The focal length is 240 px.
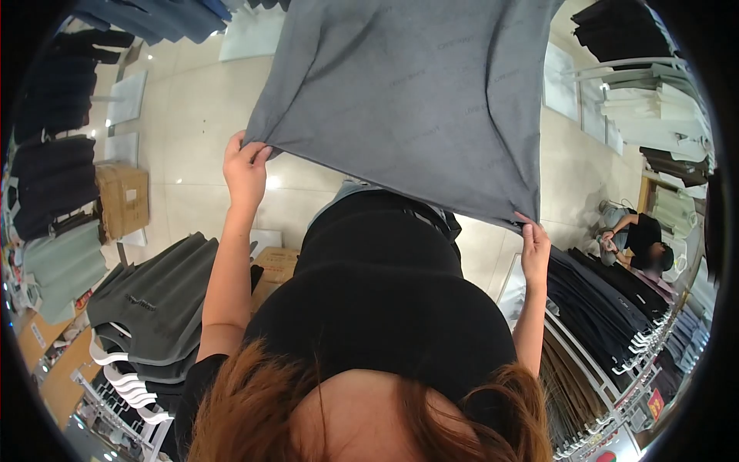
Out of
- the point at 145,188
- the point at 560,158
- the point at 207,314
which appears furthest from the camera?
the point at 560,158

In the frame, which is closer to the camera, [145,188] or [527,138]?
[527,138]

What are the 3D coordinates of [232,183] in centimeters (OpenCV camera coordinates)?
(-18.2, -6.2, 29.4)

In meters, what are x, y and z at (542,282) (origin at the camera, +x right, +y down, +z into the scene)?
(0.299, 0.091, 0.301)

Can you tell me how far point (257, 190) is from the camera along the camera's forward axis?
1.035 feet

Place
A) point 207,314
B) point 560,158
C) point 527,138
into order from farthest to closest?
point 560,158
point 527,138
point 207,314

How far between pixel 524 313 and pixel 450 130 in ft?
1.127

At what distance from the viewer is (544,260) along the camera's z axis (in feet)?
0.994

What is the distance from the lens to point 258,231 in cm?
136.7

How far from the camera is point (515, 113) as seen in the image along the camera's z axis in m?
0.340

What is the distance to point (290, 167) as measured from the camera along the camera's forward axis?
1273 mm

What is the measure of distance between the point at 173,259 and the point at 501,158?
100.1 centimetres

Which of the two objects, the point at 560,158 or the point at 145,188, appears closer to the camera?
the point at 145,188

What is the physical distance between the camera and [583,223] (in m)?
1.289

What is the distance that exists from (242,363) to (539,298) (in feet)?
1.357

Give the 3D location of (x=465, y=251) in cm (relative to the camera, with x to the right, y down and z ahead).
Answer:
(60.5, 14.0, 128.2)

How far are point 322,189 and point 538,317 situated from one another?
1.149 m

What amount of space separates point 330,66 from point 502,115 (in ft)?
1.053

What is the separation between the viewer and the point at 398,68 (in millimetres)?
337

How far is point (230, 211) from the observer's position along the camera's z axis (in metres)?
0.308

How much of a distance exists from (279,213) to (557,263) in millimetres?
1716

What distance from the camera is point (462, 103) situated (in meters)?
0.360

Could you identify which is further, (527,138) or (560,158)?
(560,158)
